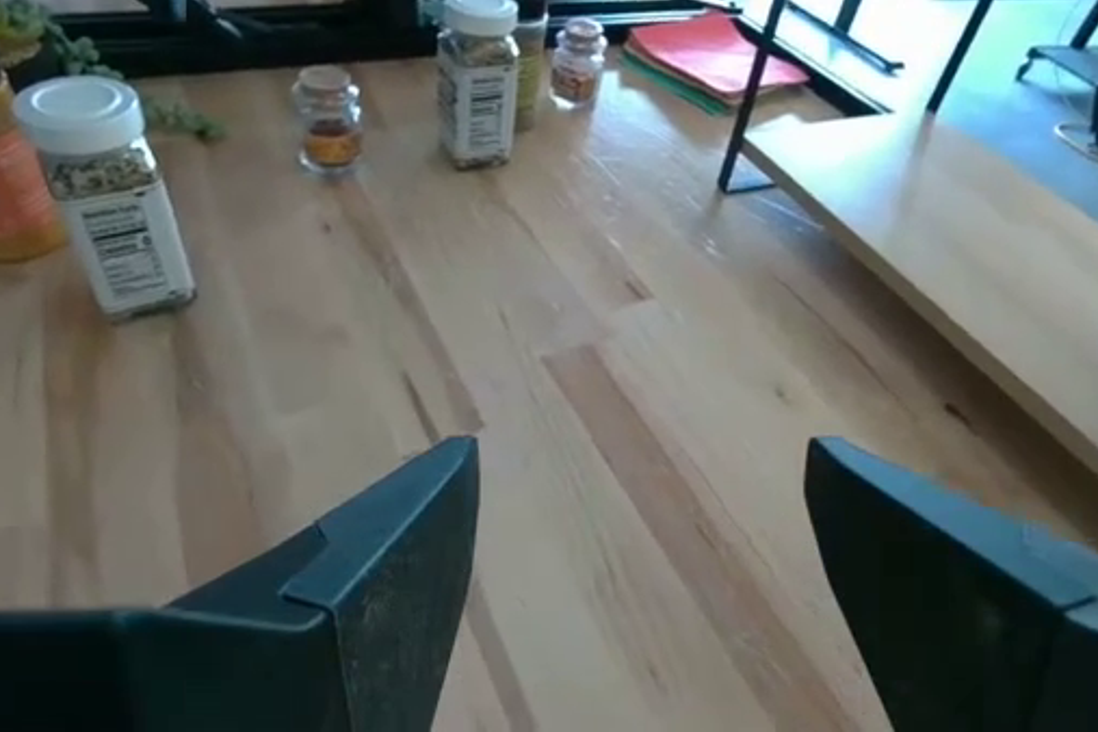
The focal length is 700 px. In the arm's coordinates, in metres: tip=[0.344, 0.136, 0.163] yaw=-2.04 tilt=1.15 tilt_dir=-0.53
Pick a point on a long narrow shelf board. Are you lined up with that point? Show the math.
Long narrow shelf board: at (1090, 330)
Where the gripper would land if lowered vertically: below the picture
Error right in the picture ≈ 0.294 m
Error up in the picture ≈ 0.217 m
Picture right, in the arm's axes = (cos(yaw), sin(yaw)) = (cos(-2.04), sin(-2.04)) = (-0.452, -0.892)
Picture up, in the arm's axes = (-sin(yaw), cos(yaw)) = (0.892, -0.452)
Move = error right × picture right + error up × picture up = 0.294 × (-0.452, -0.892) + 0.217 × (0.892, -0.452) = (0.061, -0.360) m
Goal = tip + move = (0.344, 0.136) + (0.061, -0.360) = (0.405, -0.224) m
Distance to move = √(0.061² + (-0.360)²) = 0.365 m
Lined up (within 0.02 m)? 0.365 ≥ 0.02, so no
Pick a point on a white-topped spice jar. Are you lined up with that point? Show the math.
White-topped spice jar: at (79, 113)
Where the gripper would land if lowered vertically: below the picture
Error right in the picture ≈ -0.210 m
Error up in the picture ≈ 0.205 m
Picture right, in the arm's axes = (cos(yaw), sin(yaw)) = (cos(-2.04), sin(-2.04)) = (-0.452, -0.892)
Picture up, in the arm's axes = (-sin(yaw), cos(yaw)) = (0.892, -0.452)
Move = error right × picture right + error up × picture up = -0.210 × (-0.452, -0.892) + 0.205 × (0.892, -0.452) = (0.278, 0.095) m
Goal = tip + move = (0.344, 0.136) + (0.278, 0.095) = (0.622, 0.231) m
Distance to move = √(0.278² + 0.095²) = 0.294 m
Lined up (within 0.02 m)? 0.294 ≥ 0.02, so no
